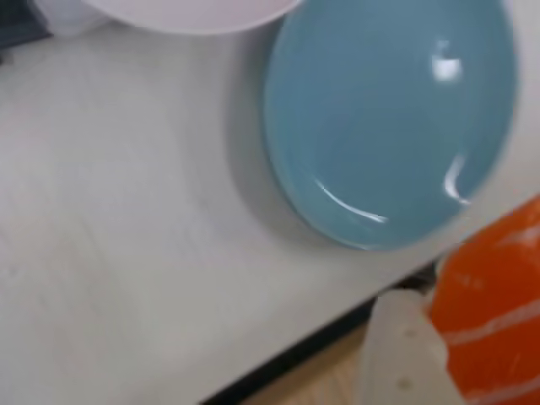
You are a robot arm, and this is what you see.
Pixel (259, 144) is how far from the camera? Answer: approx. 12.9 inches
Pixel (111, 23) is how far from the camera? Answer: approx. 10.5 inches
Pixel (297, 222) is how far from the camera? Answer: approx. 14.1 inches
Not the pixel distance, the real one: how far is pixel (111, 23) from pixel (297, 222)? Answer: approx. 6.5 inches
